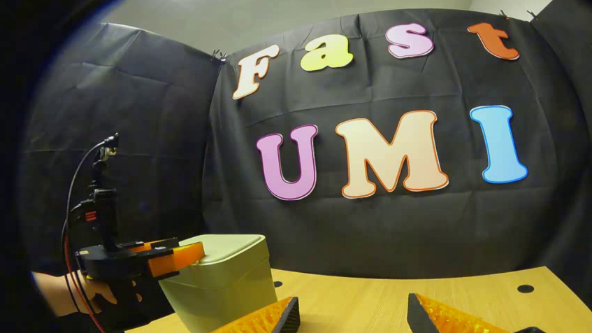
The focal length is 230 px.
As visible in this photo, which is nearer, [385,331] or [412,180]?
[385,331]

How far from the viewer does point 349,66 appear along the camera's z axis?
833mm

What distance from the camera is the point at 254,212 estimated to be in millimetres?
968

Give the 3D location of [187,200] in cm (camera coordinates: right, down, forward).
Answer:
(-53.4, 15.9, 98.4)

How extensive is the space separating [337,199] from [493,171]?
0.556m

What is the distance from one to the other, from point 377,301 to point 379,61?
983 millimetres

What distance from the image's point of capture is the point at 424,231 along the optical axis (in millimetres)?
603

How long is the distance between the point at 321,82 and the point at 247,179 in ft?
1.881

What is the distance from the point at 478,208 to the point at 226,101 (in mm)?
1269

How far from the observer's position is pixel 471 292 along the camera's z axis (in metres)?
0.391

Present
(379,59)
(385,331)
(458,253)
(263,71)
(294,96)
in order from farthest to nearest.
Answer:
(263,71) > (294,96) > (379,59) > (458,253) > (385,331)

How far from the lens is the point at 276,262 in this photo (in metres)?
0.892

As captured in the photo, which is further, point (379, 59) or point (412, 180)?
point (379, 59)

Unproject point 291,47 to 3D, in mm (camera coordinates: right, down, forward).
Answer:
(-65, -694, 1010)

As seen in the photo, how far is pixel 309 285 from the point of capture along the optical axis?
0.689m

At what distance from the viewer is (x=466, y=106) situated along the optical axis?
1.908 feet

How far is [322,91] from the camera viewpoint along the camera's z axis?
0.870 meters

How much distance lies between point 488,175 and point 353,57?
29.39 inches

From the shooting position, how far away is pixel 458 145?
58.3 centimetres

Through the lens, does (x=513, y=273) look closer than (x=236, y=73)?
Yes

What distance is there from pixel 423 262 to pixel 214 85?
1.411m

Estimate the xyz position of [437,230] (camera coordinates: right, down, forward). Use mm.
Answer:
(445, 226, 581)

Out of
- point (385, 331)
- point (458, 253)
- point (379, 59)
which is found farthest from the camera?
point (379, 59)
